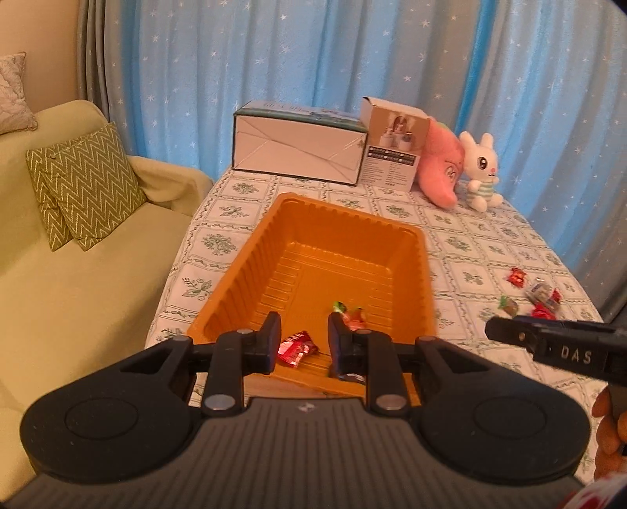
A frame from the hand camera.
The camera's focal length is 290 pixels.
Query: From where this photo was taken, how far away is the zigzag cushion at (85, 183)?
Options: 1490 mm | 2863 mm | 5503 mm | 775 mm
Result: 775 mm
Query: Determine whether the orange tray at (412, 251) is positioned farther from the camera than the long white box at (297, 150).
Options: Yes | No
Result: No
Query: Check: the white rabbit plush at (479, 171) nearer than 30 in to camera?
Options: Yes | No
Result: Yes
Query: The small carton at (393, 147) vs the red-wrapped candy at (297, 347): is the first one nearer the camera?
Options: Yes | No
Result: No
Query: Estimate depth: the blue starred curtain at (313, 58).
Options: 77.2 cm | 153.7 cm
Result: 77.2 cm
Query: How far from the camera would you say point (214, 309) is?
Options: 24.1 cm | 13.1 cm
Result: 24.1 cm
